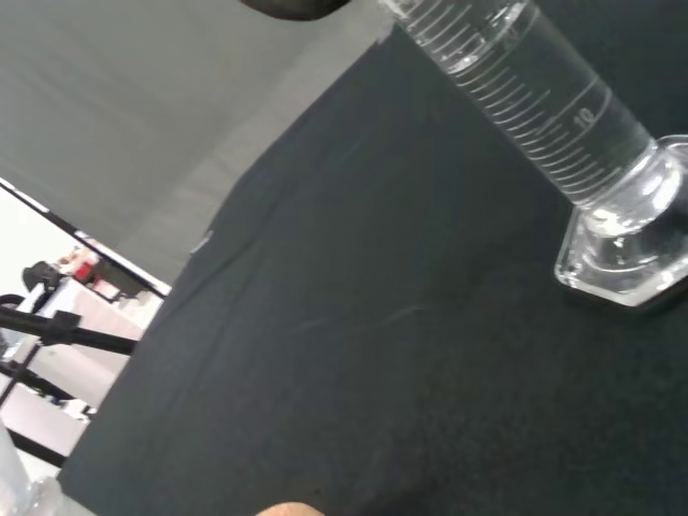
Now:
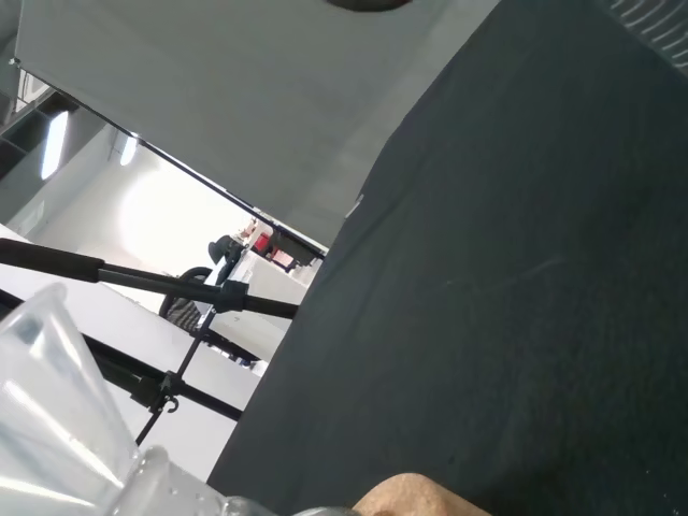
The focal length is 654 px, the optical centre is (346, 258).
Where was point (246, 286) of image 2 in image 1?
[78, 318]
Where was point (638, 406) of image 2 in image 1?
[489, 436]
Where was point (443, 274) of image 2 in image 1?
[304, 315]
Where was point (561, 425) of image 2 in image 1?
[423, 454]
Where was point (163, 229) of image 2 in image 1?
out of view
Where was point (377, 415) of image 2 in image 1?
[235, 451]
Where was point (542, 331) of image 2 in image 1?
[403, 371]
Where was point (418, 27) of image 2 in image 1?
[270, 72]
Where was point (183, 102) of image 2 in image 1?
[9, 115]
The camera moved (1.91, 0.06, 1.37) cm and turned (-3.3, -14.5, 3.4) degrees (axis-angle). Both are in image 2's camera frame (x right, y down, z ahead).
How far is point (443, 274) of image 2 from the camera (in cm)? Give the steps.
Same point in image 1: (304, 315)
Lens distortion: small
With the camera's turn undone = (304, 315) rotated by (3.3, 14.5, -3.4) degrees = (473, 275)
Disparity in x = 473 − 443 = 30 px
Pixels from centre = 473 − 346 = 127 px
Depth = (focal length × move right − pixels from centre × move ahead) / disparity = (654 × 1.91 − 127 × 1.37) / 30 = (1249.14 − 173.99) / 30 = 1075.15 / 30 = 35.8 cm
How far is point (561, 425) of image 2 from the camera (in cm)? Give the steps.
Same point in image 1: (423, 454)
Lens distortion: small
With the camera's turn undone = (423, 454) rotated by (3.3, 14.5, -3.4) degrees = (608, 415)
Disparity in x = 608 − 561 = 47 px
Pixels from centre = 608 − 346 = 262 px
Depth = (focal length × move right − pixels from centre × move ahead) / disparity = (654 × 1.91 − 262 × 1.37) / 47 = (1249.14 − 358.94) / 47 = 890.2 / 47 = 18.9 cm
